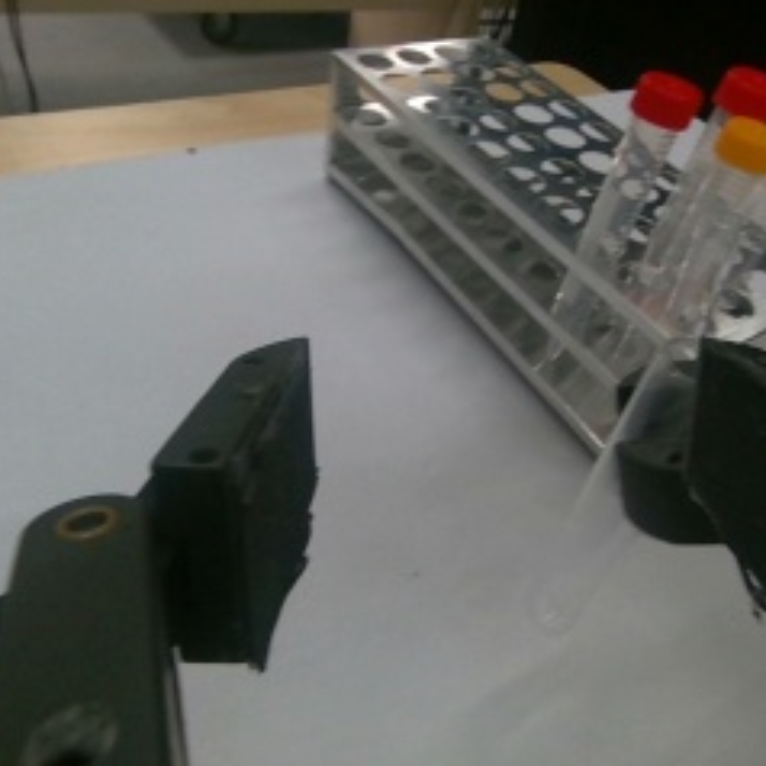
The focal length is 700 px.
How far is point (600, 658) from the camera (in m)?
0.225
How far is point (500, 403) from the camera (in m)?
0.298
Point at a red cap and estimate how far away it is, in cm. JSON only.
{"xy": [664, 101], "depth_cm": 22.0}
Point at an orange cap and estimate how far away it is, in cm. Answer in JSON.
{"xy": [751, 146], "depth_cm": 22.4}
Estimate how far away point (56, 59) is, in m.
1.834
